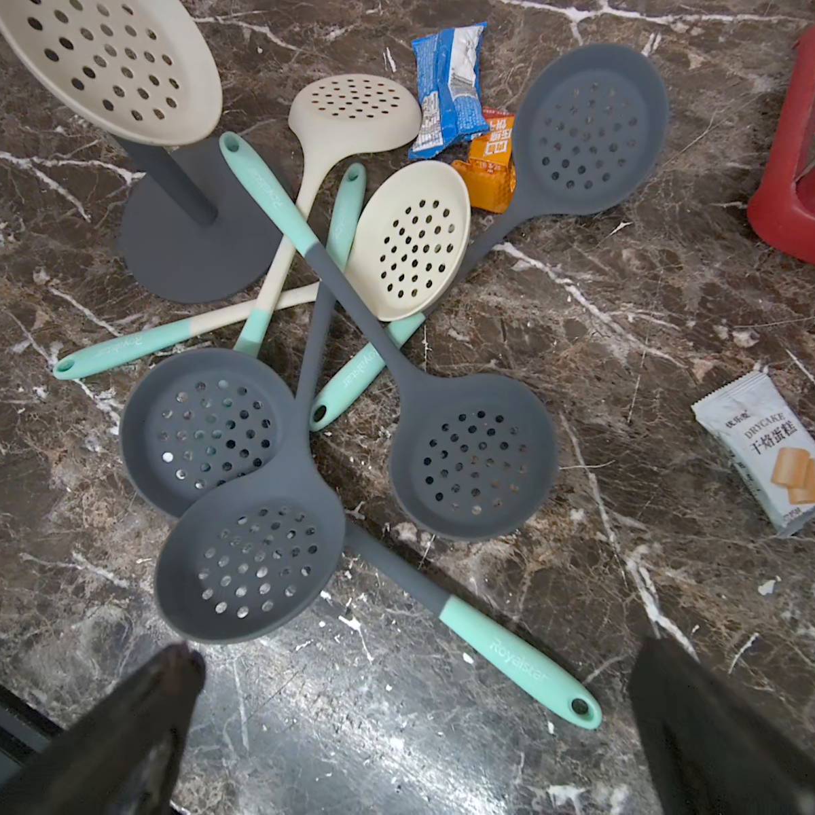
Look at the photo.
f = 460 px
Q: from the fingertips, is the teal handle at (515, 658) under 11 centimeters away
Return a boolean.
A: false
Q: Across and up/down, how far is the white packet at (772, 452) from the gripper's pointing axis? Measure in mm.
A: right by 209 millimeters / down by 58 millimeters
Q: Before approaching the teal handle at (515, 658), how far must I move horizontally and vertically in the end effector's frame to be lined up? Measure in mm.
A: right by 53 millimeters / down by 147 millimeters
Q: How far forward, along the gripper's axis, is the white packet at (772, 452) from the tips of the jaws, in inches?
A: 6.7 inches
